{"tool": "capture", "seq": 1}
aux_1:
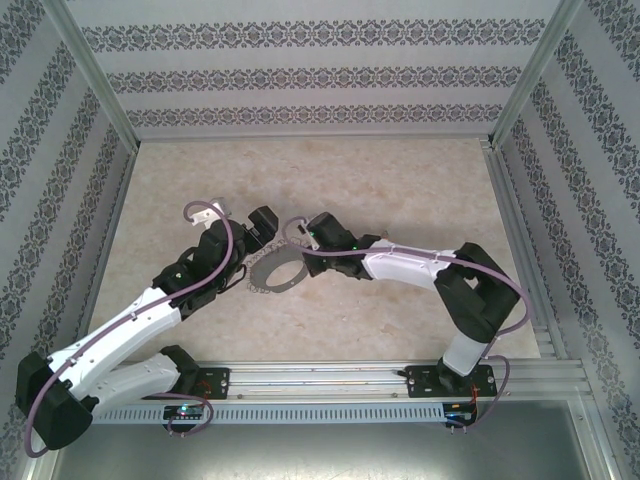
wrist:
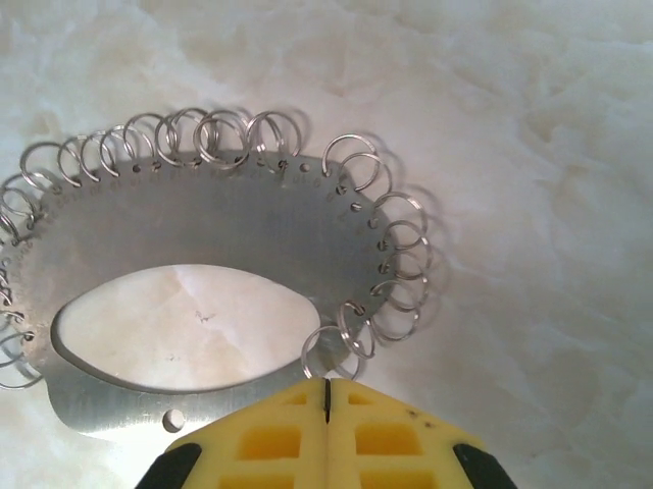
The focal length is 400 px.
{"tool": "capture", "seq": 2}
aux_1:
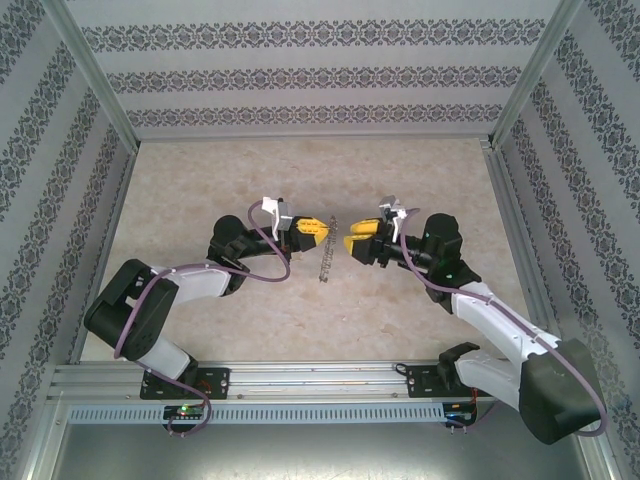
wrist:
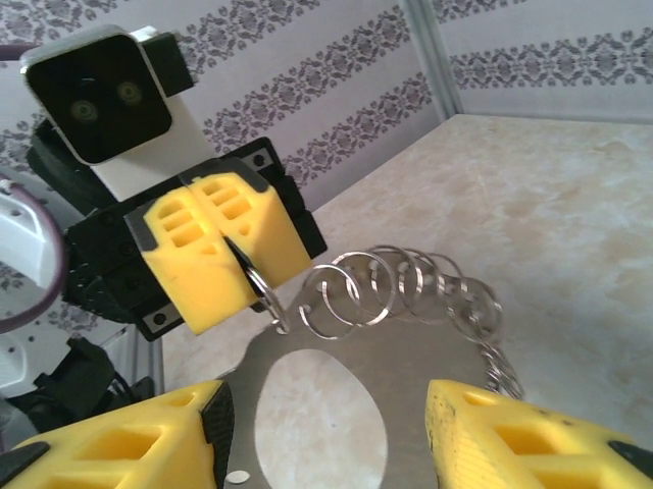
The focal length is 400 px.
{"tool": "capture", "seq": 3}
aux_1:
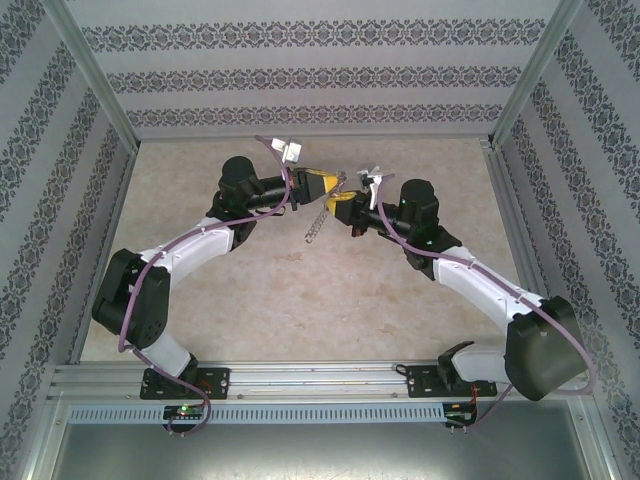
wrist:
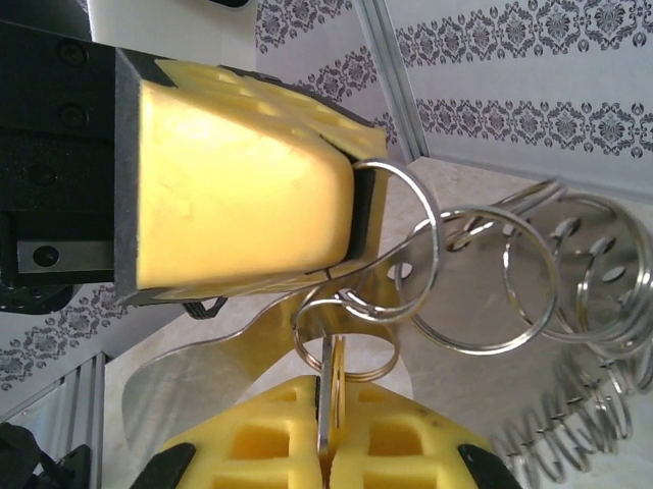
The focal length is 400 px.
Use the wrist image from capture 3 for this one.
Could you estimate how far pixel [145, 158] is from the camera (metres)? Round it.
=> 0.06 m
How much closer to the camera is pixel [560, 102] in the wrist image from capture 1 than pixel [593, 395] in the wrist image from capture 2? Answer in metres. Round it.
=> 0.13 m
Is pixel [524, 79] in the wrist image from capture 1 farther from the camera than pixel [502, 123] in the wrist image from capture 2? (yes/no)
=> no
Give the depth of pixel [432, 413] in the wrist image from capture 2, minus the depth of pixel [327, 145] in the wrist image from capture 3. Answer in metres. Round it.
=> 0.03 m
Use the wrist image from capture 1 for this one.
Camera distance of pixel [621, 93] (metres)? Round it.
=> 0.16 m
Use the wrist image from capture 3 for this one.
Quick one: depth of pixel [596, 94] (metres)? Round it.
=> 0.49 m
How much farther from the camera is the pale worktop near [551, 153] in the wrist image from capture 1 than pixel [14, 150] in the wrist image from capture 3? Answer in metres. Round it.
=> 0.06 m
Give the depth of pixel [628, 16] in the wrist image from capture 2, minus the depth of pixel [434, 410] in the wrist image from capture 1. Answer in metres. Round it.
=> 0.34 m
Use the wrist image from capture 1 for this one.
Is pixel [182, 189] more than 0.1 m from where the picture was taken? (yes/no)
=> yes
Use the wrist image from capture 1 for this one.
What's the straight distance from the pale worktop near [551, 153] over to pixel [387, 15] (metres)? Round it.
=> 0.09 m
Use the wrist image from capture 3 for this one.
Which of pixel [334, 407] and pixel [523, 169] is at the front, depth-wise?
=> pixel [334, 407]
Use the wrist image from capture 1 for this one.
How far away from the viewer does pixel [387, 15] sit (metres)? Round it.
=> 0.18 m
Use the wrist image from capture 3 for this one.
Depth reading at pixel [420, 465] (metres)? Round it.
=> 0.06 m
